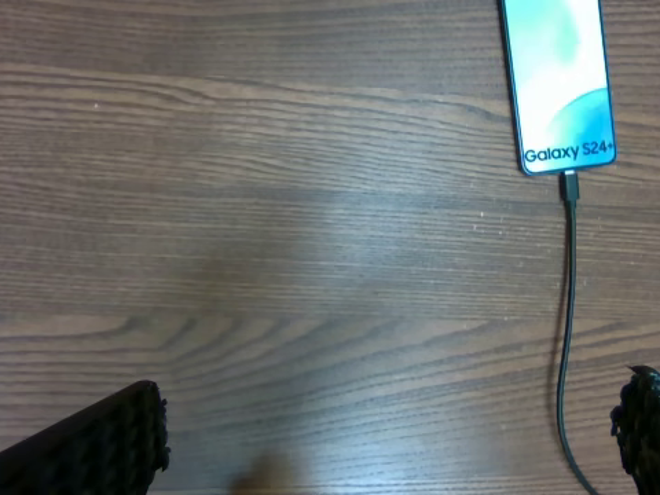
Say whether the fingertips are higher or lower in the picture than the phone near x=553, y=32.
Lower
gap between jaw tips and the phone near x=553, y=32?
About 324 mm
